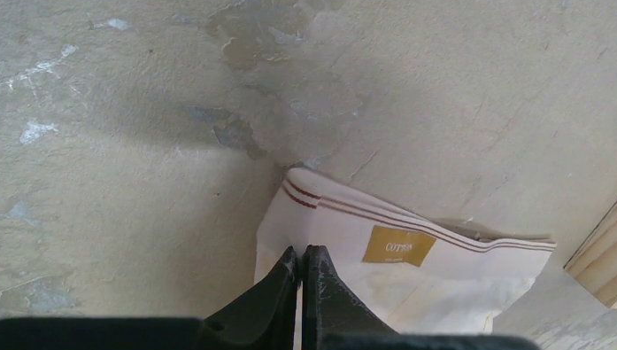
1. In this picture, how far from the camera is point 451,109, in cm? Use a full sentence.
Measured from the camera, point 451,109 is 20.2 cm away.
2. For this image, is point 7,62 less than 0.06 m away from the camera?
No.
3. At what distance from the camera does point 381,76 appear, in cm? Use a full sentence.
The distance between the lens and point 381,76 is 17.9 cm.
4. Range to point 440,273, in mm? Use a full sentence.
Along the camera's viewing axis, point 440,273 is 269 mm out.
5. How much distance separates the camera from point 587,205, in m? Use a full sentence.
The distance between the lens and point 587,205 is 0.296 m.
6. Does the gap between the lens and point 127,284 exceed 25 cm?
No.
